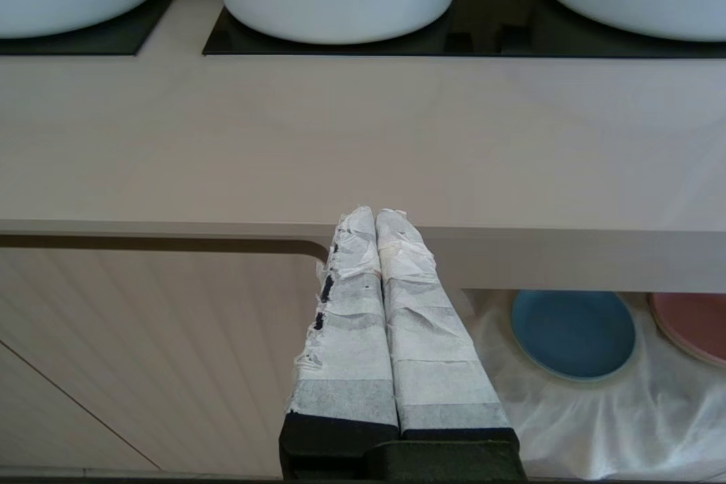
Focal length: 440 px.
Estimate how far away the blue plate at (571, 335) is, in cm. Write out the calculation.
True span ≈ 18.1 cm
Opposite edges: (515, 334), (635, 337)
Span in pixels = √((635 - 515)² + (337 - 334)²) = 120 px
Distance = focal length · true span / span in pixels = 440 · 18.1 / 120 = 66.4 cm
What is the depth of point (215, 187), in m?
0.366
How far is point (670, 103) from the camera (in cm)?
43.8
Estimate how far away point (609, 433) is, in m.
0.689
